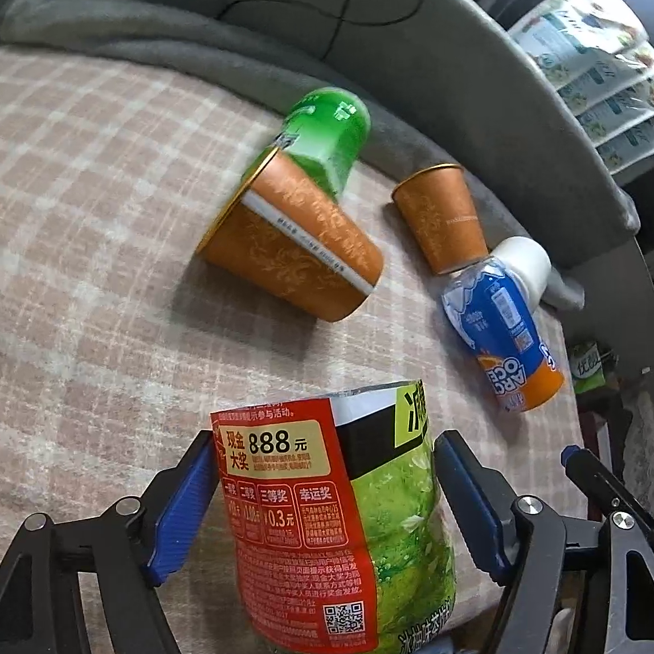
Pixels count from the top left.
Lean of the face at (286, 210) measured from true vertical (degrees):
60
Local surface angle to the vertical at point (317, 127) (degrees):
72
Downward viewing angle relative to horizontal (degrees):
49
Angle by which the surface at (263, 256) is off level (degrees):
72
